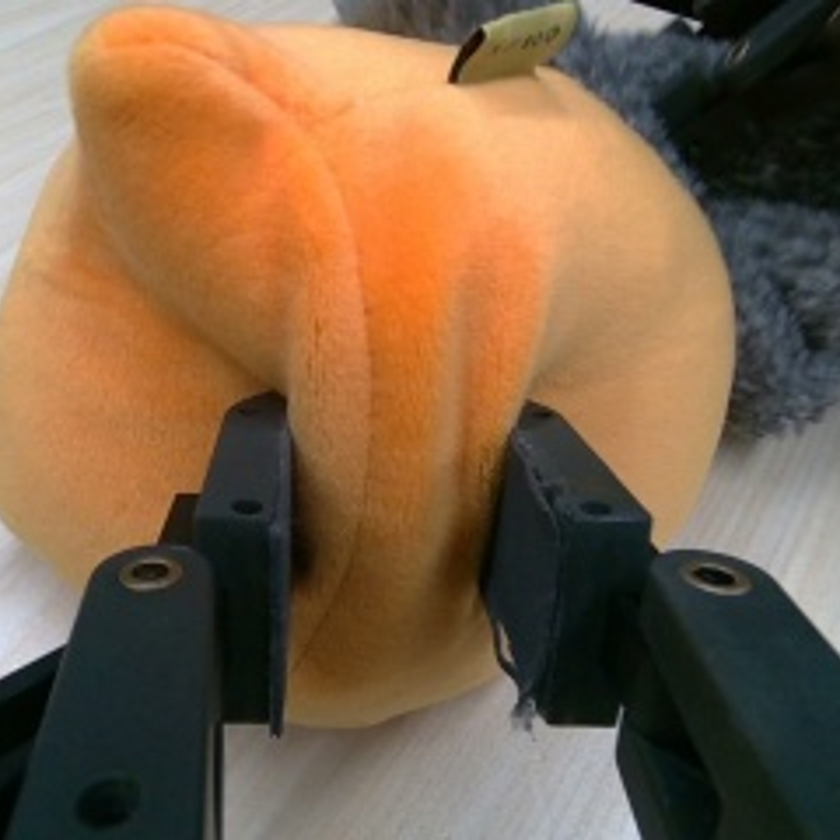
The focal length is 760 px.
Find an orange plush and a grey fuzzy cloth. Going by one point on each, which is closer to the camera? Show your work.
Orange plush: pixel (341, 232), depth ~ 8.3 cm
Grey fuzzy cloth: pixel (813, 201), depth ~ 16.0 cm
Comparison: 8.3 < 16.0
Answer: orange plush
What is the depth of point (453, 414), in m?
0.087
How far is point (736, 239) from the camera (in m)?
0.165
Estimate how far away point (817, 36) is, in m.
0.136
